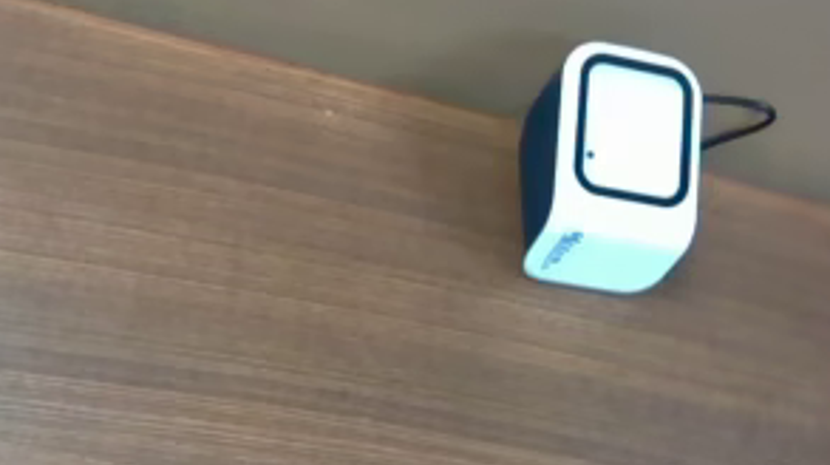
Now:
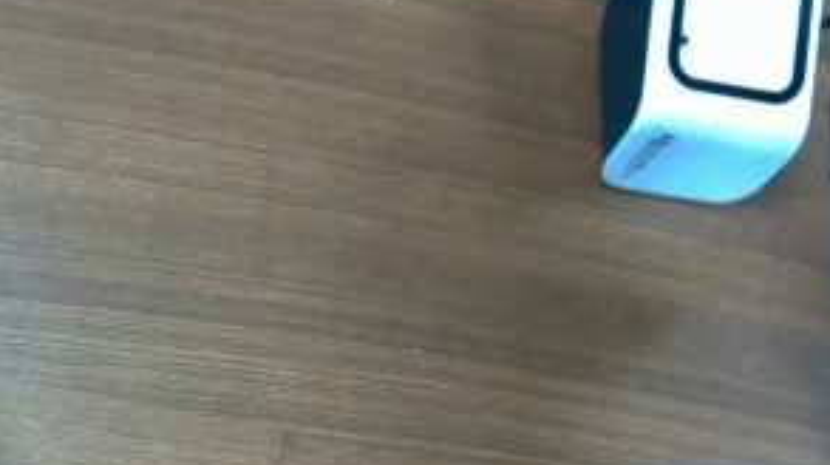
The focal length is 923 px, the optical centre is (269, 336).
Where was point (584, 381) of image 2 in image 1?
[513, 446]
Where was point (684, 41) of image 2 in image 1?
[588, 155]
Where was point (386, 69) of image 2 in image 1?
[336, 177]
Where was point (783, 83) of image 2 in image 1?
[671, 190]
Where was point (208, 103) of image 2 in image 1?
[181, 204]
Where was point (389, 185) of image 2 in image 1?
[339, 275]
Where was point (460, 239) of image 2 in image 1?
[402, 322]
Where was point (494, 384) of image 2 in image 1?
[434, 448]
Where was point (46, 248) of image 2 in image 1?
[38, 326]
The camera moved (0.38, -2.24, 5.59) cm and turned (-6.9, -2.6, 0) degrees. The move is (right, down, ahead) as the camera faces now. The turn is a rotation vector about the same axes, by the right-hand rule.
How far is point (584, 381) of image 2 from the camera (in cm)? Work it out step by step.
Match in image 1: (513, 446)
Lens distortion: small
Corrected for the turn = (513, 446) rotated by (6.9, 2.6, 0) degrees = (557, 335)
Disparity in y = 335 − 381 = -46 px
Pixels from centre = 335 − 336 = -1 px
Depth = (focal length × move down − pixels from centre × move ahead) ÷ disparity = (923 × (-2.24) − (-1) × 5.59) ÷ (-46) = (-2067.52 − (-5.59)) ÷ (-46) = -2061.93 ÷ (-46) = 44.8 cm
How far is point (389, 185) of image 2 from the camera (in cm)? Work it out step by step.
Match in image 1: (339, 275)
Lens distortion: small
Corrected for the turn = (339, 275) rotated by (6.9, 2.6, 0) degrees = (383, 161)
Disparity in y = 161 − 185 = -24 px
Pixels from centre = 161 − 336 = -175 px
Depth = (focal length × move down − pixels from centre × move ahead) ÷ disparity = (923 × (-2.24) − (-175) × 5.59) ÷ (-24) = (-2067.52 − (-978.25)) ÷ (-24) = -1089.27 ÷ (-24) = 45.4 cm
